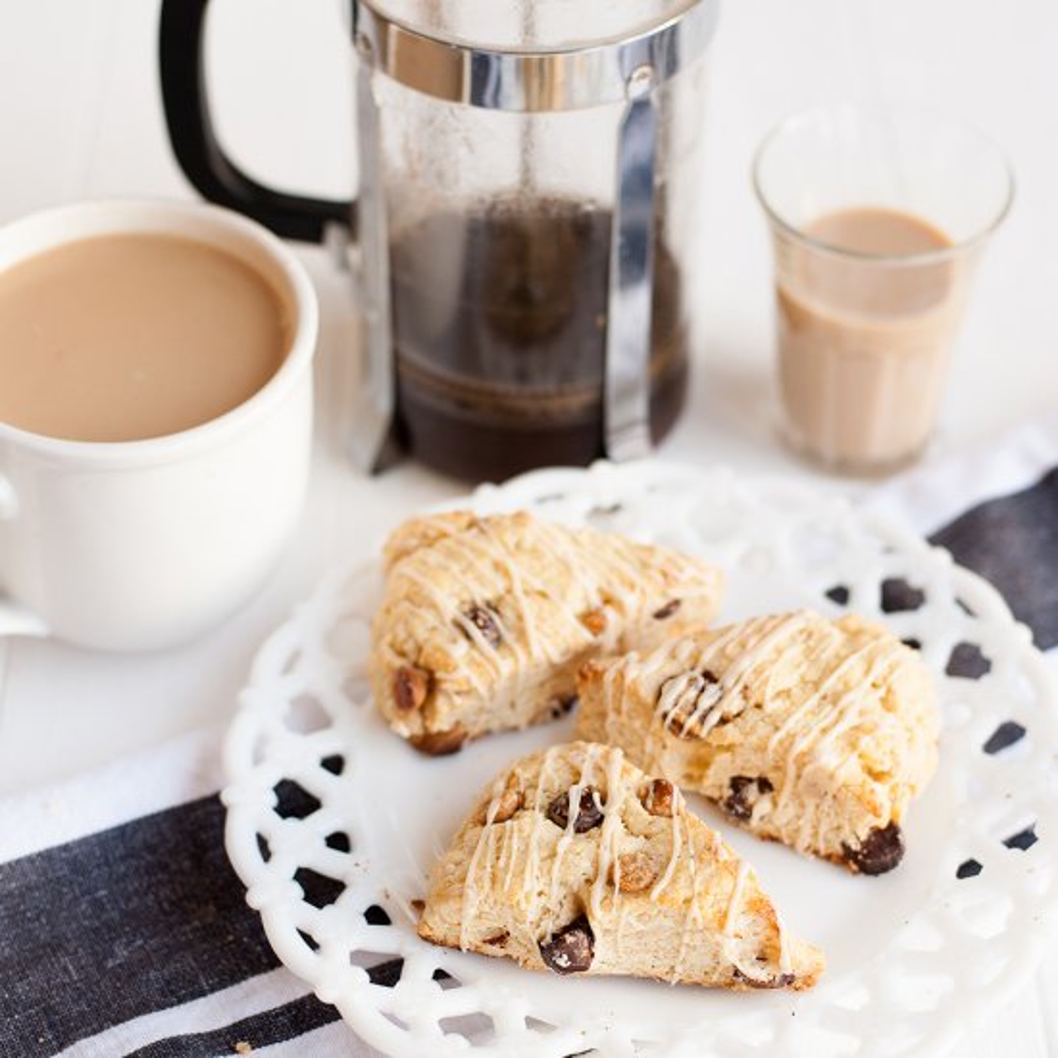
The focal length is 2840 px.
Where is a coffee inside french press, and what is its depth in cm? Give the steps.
Position in the image: (518, 337)
Edges: (399, 414), (664, 237)
Size in pixels = sqrt((664 - 399)**2 + (414 - 237)**2) = 319 px
Physical size ~ 8.8 cm
Depth = focal length * physical size / size in pixels = 2840 * 8.8 / 319 = 78.3 cm
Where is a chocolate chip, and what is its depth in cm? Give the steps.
Position in the image: (764, 980)
Edges: (731, 976), (793, 982)
Size in pixels = sqrt((793 - 731)**2 + (982 - 976)**2) = 62 px
Physical size ~ 1.4 cm
Depth = focal length * physical size / size in pixels = 2840 * 1.4 / 62 = 64.1 cm
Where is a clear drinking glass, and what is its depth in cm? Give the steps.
Position in the image: (874, 272)
Edges: (851, 472), (893, 106)
Size in pixels = sqrt((893 - 851)**2 + (472 - 106)**2) = 368 px
Physical size ~ 10.7 cm
Depth = focal length * physical size / size in pixels = 2840 * 10.7 / 368 = 82.6 cm
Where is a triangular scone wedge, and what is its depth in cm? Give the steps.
Position in the image: (608, 881)
Edges: (454, 839), (820, 955)
Size in pixels = sqrt((820 - 454)**2 + (955 - 839)**2) = 384 px
Physical size ~ 9.0 cm
Depth = focal length * physical size / size in pixels = 2840 * 9.0 / 384 = 66.6 cm
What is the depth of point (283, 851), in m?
0.696
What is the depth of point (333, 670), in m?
0.740
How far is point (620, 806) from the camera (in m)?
0.675
